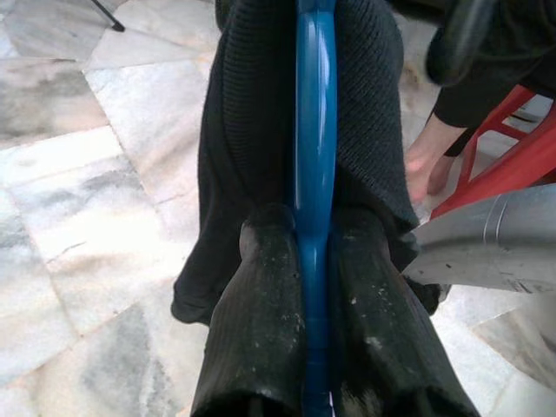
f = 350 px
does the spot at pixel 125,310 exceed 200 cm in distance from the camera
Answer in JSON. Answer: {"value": false}
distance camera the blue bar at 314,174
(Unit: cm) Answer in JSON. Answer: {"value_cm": 7.9}
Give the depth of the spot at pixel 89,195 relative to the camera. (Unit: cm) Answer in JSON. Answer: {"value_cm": 83.7}
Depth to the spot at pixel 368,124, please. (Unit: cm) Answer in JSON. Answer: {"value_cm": 9.0}
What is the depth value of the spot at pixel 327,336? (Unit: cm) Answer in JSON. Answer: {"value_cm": 7.4}
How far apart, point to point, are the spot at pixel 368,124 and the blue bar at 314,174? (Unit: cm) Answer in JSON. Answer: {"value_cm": 2.4}
